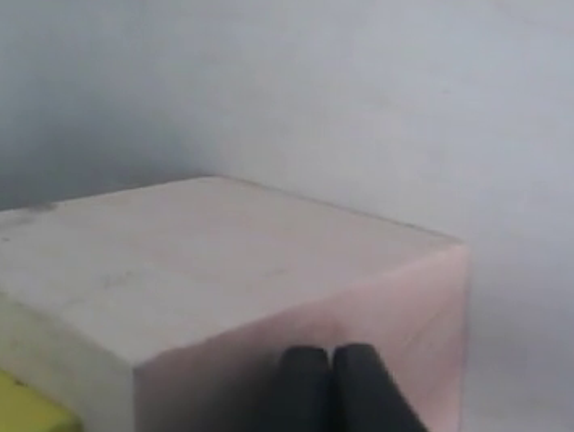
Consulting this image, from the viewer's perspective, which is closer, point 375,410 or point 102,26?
point 375,410

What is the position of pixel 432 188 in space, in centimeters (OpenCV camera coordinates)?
(3.0, -0.6, 16.0)

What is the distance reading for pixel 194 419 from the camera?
0.115 metres

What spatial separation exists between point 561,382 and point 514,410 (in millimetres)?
13

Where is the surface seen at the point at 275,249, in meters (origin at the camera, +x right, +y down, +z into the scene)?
(-0.002, 0.006, 0.149)

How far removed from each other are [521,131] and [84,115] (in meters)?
0.153

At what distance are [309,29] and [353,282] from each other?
6.8cm

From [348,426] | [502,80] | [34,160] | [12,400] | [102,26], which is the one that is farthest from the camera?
[34,160]

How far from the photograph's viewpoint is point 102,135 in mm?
248

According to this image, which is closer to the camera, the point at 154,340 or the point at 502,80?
the point at 154,340

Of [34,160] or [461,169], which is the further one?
[34,160]

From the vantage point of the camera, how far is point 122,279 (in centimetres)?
13.4

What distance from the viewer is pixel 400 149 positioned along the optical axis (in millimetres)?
164

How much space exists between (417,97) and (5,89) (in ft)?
0.600

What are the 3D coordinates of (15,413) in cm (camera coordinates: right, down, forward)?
(-3.9, 2.8, 11.8)

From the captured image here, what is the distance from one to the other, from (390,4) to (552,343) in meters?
0.073

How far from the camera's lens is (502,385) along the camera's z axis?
0.516 feet

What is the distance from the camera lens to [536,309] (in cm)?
14.8

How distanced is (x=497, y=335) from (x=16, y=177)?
20.0cm

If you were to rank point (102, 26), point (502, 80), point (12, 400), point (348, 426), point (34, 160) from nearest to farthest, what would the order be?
point (348, 426), point (12, 400), point (502, 80), point (102, 26), point (34, 160)

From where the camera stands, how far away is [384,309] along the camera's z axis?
0.140 metres

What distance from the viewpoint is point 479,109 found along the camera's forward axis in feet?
0.489

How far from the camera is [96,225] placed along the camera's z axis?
0.532 ft
